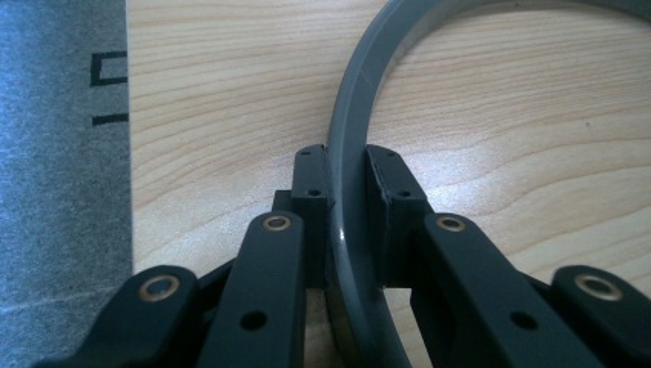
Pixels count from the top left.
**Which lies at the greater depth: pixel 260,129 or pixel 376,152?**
I'd go with pixel 260,129.

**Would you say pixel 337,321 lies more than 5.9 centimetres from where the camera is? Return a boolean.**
True

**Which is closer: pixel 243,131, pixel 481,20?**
Pixel 243,131, I think.

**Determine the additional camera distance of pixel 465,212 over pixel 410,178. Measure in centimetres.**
by 3.7 centimetres

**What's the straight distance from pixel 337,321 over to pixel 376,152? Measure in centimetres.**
About 4.8 centimetres.

